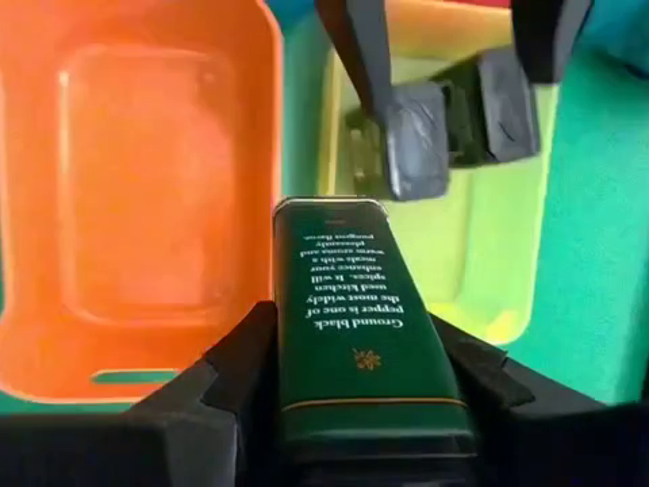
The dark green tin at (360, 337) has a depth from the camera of 7.5 centimetres.
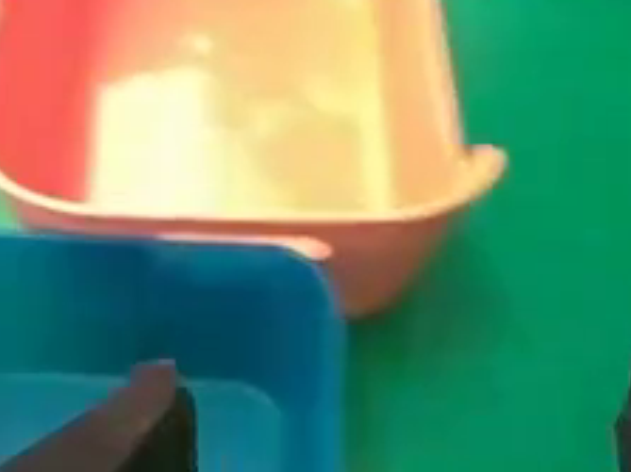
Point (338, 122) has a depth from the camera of 35.5 centimetres.
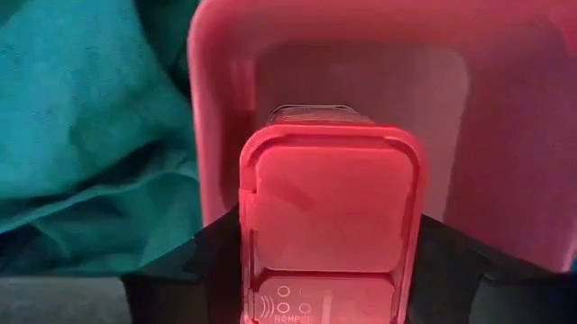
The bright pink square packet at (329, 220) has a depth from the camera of 7.5 centimetres.
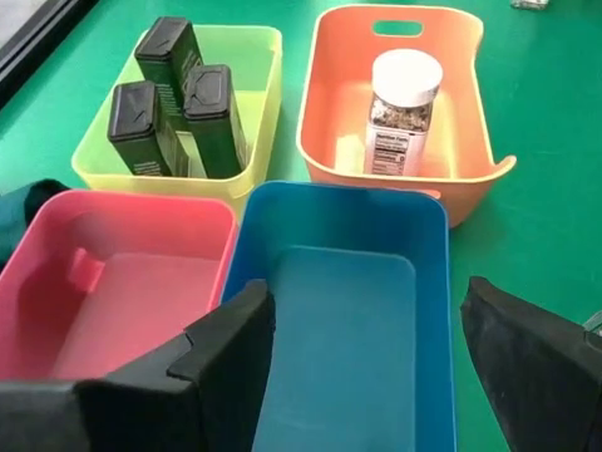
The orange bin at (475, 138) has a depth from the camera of 31.4 centimetres.
